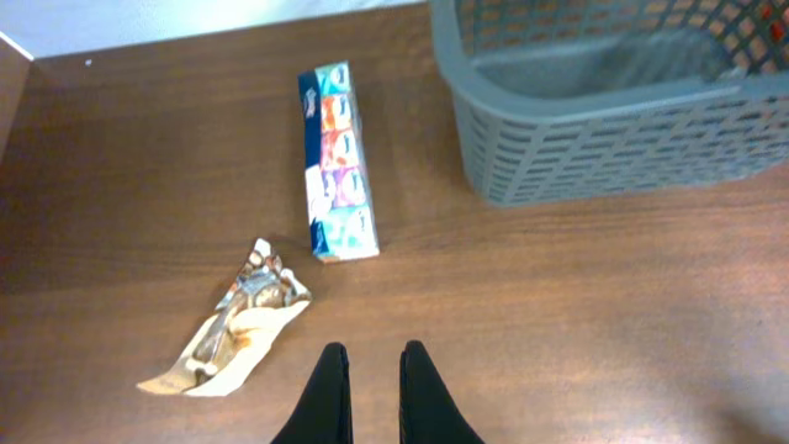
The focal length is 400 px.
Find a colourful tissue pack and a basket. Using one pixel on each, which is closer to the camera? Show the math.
Colourful tissue pack: at (343, 234), depth ≈ 46.7 cm
Basket: at (620, 94), depth ≈ 24.0 cm
Compare the depths: 24.0 < 46.7
Closer to the camera: basket
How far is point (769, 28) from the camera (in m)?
0.447
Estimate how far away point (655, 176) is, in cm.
42.7
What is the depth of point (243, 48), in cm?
65.3
